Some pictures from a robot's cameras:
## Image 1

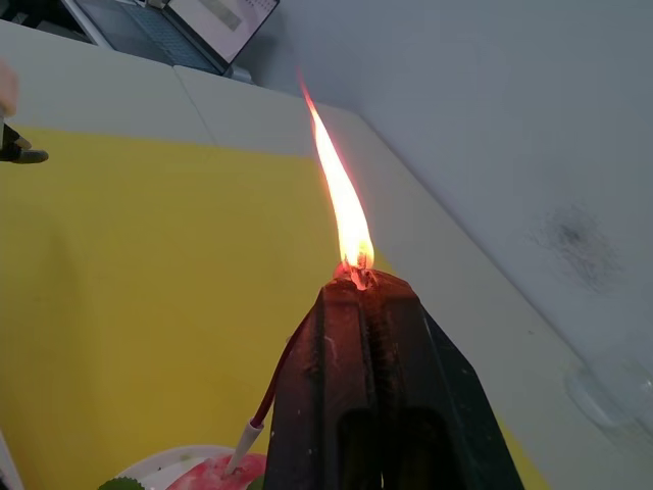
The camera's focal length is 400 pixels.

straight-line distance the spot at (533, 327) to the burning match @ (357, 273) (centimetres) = 53.2
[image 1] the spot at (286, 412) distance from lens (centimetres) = 6.1
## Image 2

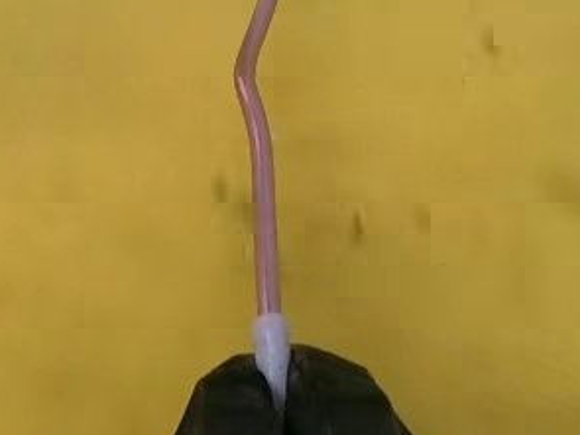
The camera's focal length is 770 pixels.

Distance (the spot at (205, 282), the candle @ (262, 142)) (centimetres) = 2.4
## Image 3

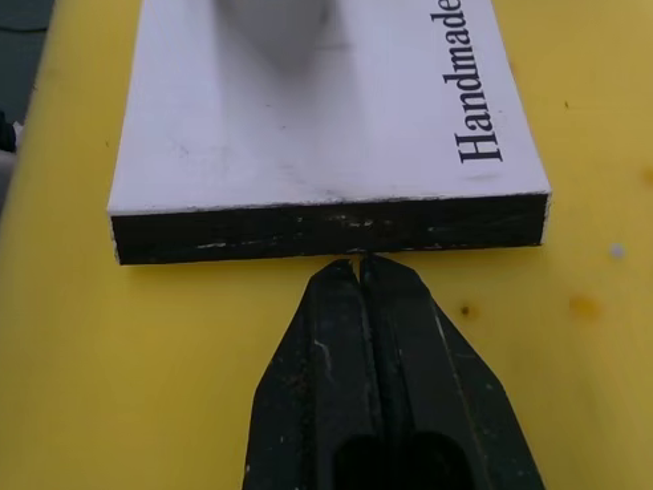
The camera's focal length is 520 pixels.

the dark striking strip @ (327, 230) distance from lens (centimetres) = 9.9
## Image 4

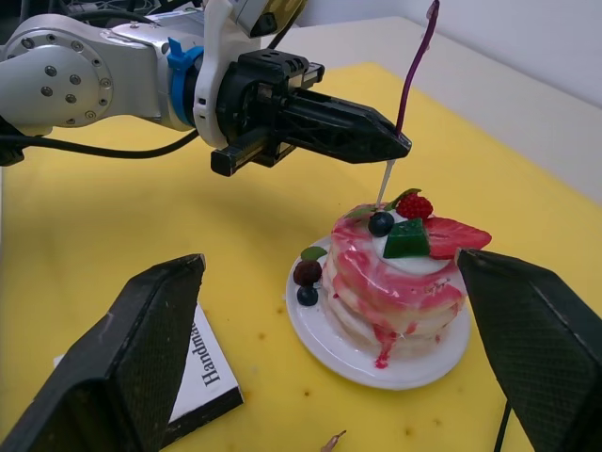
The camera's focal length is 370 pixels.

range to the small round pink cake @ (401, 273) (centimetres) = 19.5
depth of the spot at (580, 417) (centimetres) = 6.0
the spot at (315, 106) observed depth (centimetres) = 20.1
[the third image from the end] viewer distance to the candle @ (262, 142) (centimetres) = 12.2
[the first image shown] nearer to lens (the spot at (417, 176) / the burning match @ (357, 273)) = burning match @ (357, 273)
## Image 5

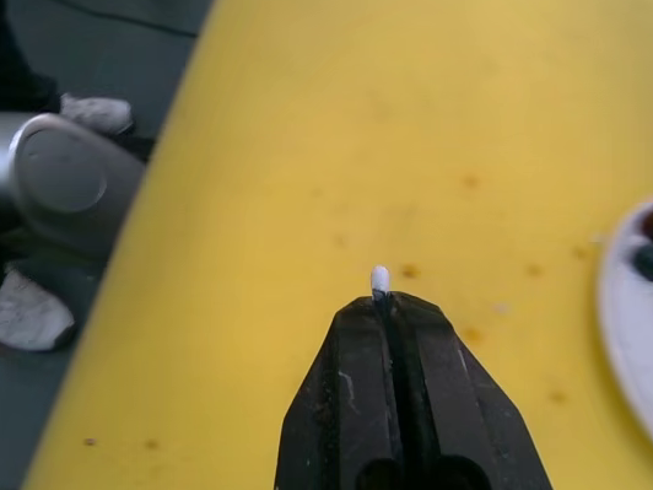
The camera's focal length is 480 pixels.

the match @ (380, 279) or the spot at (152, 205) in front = match @ (380, 279)
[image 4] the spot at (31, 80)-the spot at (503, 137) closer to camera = spot at (31, 80)
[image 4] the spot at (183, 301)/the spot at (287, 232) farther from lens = spot at (287, 232)
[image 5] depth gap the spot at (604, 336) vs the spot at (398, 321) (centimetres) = 7.7
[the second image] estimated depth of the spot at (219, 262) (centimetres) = 12.6
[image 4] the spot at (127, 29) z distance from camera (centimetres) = 22.0
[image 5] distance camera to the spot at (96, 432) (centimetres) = 13.3
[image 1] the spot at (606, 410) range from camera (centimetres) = 47.4
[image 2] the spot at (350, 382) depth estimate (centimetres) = 8.4
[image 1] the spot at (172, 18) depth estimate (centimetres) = 96.7
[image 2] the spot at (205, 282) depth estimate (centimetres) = 12.5
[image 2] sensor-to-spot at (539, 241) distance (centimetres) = 13.2
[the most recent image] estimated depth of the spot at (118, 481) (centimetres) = 12.8
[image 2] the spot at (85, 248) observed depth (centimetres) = 12.6
